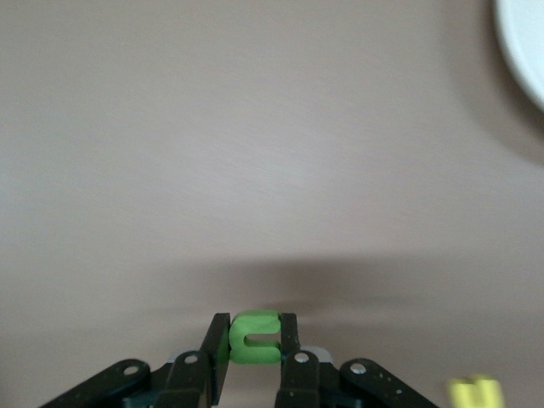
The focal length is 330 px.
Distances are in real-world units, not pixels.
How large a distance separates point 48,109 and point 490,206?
30.6 cm

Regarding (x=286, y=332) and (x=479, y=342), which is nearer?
(x=286, y=332)

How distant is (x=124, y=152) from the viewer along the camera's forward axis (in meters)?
0.223

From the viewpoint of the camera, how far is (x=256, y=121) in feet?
0.725

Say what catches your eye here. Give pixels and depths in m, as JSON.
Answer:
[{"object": "yellow letter", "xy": [477, 393], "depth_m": 0.206}, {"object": "cream plate", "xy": [524, 42], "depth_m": 0.203}]

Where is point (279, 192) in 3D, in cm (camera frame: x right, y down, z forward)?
(0.3, -1.0, 21.9)

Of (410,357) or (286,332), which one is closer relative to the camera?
(286,332)

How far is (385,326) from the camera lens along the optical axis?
8.45 inches

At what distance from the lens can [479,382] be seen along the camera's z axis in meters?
0.209

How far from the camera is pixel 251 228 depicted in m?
0.219

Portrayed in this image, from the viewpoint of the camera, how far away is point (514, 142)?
0.215 meters

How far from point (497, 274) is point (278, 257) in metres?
0.144

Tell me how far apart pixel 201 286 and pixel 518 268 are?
208mm

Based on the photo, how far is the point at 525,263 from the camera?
213 millimetres

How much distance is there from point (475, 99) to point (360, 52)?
0.082 meters

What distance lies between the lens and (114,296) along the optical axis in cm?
22.1

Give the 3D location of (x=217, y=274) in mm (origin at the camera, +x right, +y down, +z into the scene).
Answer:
(-38, 44, 219)

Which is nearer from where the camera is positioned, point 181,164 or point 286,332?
point 286,332
